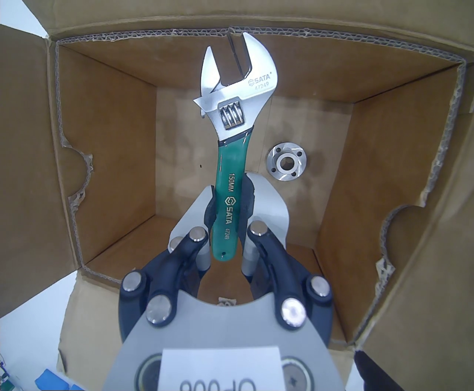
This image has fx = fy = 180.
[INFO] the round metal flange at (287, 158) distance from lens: 26.7 cm
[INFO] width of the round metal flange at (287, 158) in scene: 5.9 cm
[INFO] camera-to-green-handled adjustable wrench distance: 10.4 cm
